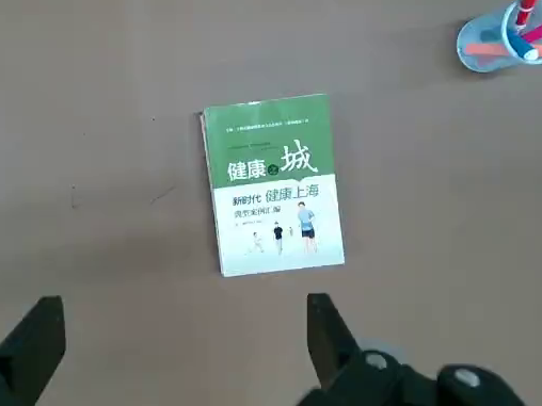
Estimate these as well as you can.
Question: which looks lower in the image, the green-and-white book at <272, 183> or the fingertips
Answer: The fingertips

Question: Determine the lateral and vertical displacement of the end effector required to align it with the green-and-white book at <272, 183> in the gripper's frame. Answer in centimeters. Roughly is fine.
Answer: Right by 9 centimeters, down by 4 centimeters

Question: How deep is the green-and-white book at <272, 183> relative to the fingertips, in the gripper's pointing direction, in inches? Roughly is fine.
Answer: 17 inches

